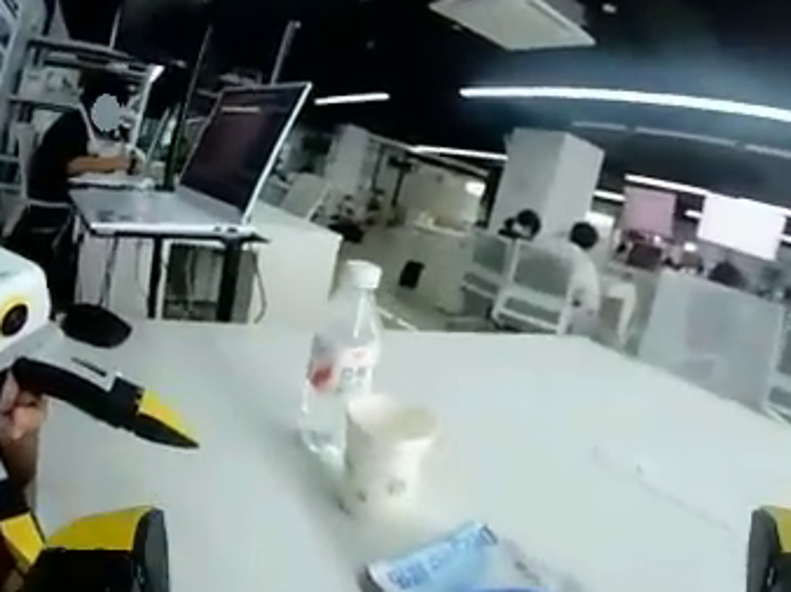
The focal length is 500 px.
With respect to the camera, is the laptop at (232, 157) moved farther or closer when it's brought to the cup? Closer
As the camera sees it, how much left or right, up or down, and forward or back does the bottle at (347, 340) need to travel to get to the laptop at (232, 157)? Left by 28.8 centimetres, then up by 27.3 centimetres, then forward by 36.2 centimetres
Compared with 11 centimetres, is the cup narrower? Write 1 for yes and 0 for no. 1
Which horizontal direction in the frame leads the cup to the laptop? Left
On screen, is the cup positioned down or up compared with the bottle? Down
